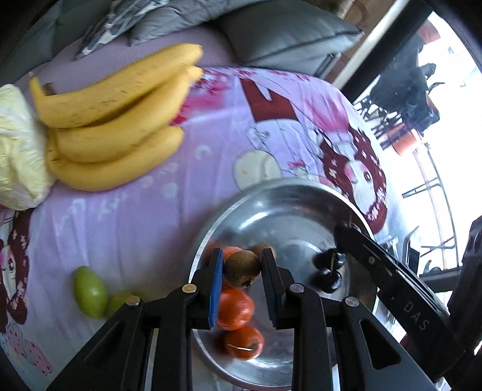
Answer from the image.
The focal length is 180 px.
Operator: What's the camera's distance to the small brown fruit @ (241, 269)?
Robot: I'd say 11.3 cm.
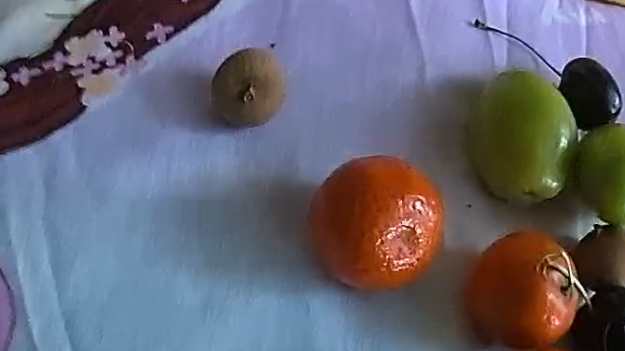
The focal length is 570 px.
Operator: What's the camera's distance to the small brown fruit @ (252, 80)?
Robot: I'd say 18.2 cm.
